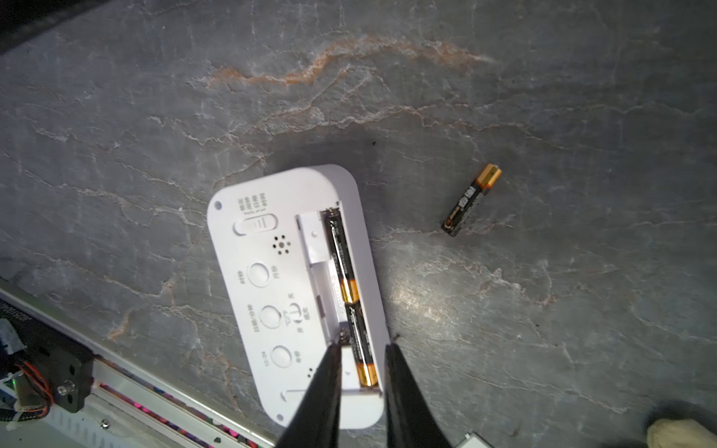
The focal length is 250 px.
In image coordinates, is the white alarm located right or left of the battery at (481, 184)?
left
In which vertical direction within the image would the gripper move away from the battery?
down
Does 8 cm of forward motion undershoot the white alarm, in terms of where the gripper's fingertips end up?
no
